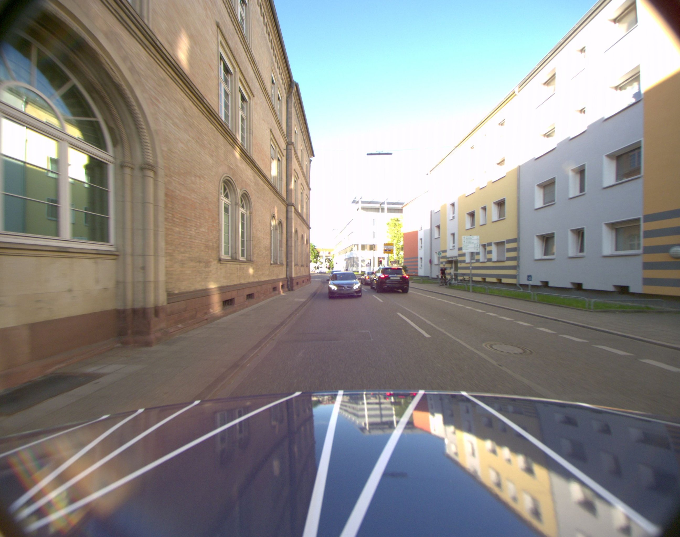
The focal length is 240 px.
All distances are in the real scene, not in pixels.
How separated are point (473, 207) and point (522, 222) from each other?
5.19 meters

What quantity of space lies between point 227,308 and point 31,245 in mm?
4974

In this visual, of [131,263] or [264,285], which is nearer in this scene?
[131,263]

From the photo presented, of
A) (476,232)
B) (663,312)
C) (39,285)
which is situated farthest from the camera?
(476,232)

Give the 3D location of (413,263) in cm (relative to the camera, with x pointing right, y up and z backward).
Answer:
(1131, 126, -3719)

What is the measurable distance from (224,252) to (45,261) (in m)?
5.17

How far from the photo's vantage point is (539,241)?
13049 mm

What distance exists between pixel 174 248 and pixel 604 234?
15.1 m

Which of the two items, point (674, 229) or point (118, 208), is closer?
point (118, 208)

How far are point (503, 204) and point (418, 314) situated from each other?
43.1 ft

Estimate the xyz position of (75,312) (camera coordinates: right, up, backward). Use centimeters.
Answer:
(-416, -65, -373)

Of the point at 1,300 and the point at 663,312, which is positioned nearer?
the point at 1,300

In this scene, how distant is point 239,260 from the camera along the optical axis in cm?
922

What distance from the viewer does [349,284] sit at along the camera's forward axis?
521 inches

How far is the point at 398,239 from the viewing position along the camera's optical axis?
55175mm

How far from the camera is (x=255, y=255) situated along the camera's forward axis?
1042 cm

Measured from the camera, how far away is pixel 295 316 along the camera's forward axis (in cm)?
858

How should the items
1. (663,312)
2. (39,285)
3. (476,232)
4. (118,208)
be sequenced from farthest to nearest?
(476,232), (663,312), (118,208), (39,285)

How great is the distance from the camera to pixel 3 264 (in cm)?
294

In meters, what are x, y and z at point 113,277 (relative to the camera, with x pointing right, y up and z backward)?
(-4.11, -0.11, -4.30)

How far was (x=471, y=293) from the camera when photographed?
14636 millimetres

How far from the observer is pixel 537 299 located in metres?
10.9

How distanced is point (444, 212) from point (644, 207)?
608 inches
